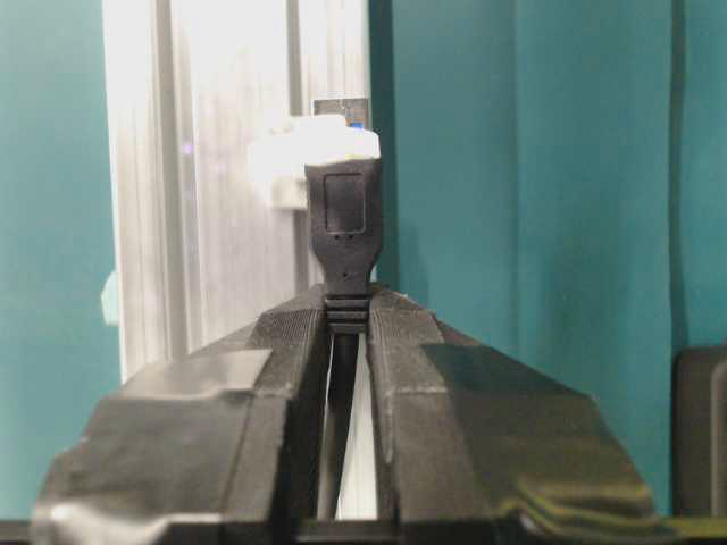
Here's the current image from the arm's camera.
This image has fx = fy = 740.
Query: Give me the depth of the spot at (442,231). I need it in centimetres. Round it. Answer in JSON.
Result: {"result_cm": 21}
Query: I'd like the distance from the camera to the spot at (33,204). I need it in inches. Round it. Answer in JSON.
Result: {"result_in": 8}
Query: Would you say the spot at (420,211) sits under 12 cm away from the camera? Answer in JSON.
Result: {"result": false}
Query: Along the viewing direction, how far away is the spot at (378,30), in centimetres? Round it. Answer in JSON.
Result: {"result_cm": 20}
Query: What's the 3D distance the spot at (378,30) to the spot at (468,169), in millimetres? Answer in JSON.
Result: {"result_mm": 45}
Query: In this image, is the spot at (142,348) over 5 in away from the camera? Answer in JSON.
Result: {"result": true}
